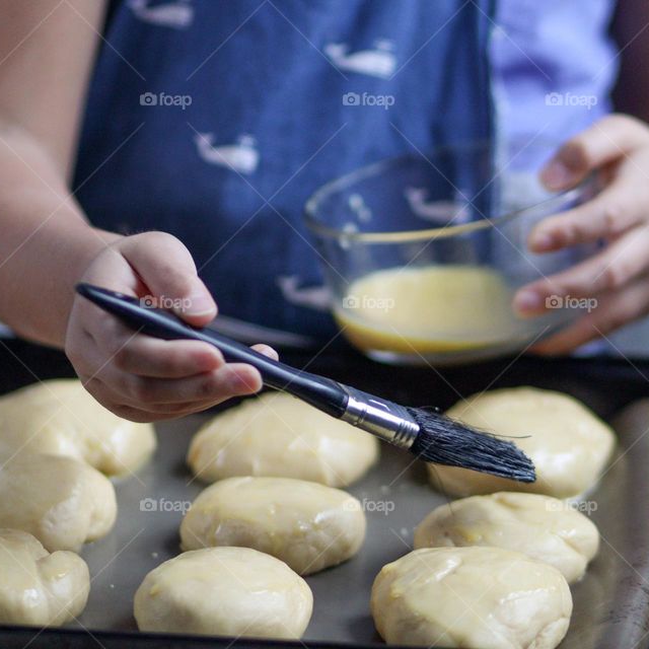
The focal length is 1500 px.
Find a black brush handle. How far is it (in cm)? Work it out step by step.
Pixel: (227, 346)
Edge pixels: (75, 287), (347, 403)
Size in the image = sqrt((347 - 75)**2 + (403 - 287)**2) = 296 px
Actual size ~ 9.5 cm
Depth = focal length * actual size / size in the image = 1500 * 9.5 / 296 = 48.1 cm
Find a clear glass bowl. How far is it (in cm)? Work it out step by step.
Pixel: (441, 251)
Edge pixels: (326, 280), (593, 193)
Size in the image = sqrt((593 - 326)**2 + (280 - 193)**2) = 281 px
Actual size ~ 12.2 cm
Depth = focal length * actual size / size in the image = 1500 * 12.2 / 281 = 65.1 cm
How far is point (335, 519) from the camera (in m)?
0.568
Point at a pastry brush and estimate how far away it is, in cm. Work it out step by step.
Pixel: (335, 398)
Edge pixels: (79, 288), (533, 479)
Size in the image = sqrt((533 - 79)**2 + (479 - 288)**2) = 493 px
Actual size ~ 17.1 cm
Depth = focal length * actual size / size in the image = 1500 * 17.1 / 493 = 52.0 cm
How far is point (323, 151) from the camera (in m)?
0.726
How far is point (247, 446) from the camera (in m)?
0.625
